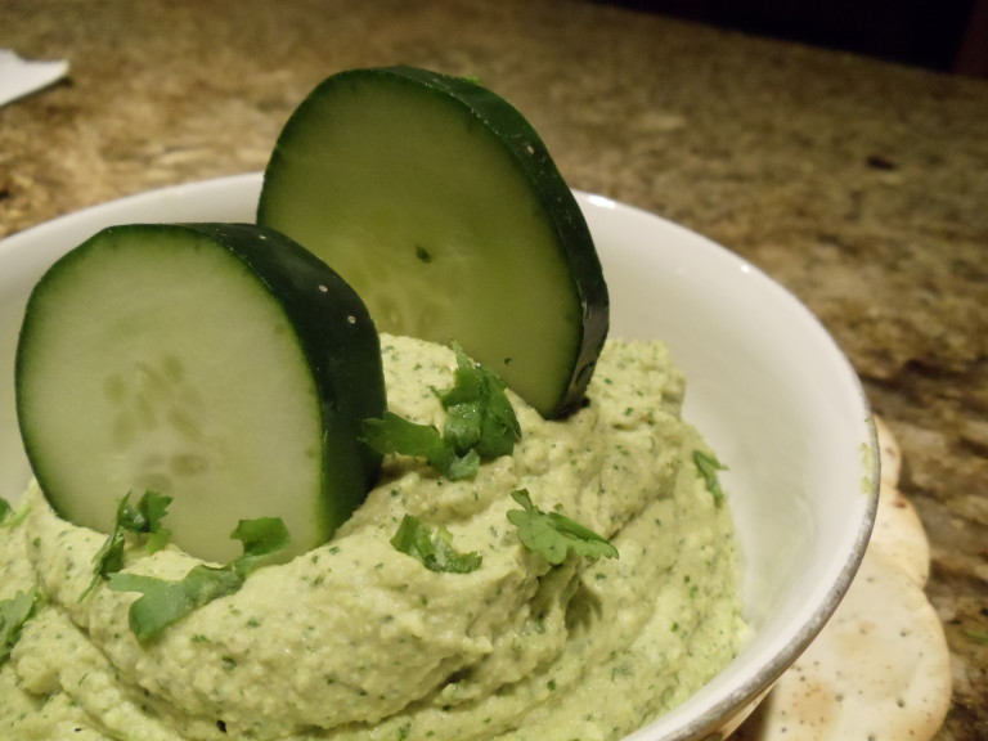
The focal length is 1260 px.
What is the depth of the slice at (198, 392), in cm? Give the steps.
Edges: (16, 392), (386, 394)
Physical size ≈ 5.0 cm
Size in the image = √((386 - 16)² + (394 - 392)²) = 370 px
Distance from the camera = focal length · physical size / size in the image = 1260 · 5.0 / 370 = 17.0 cm
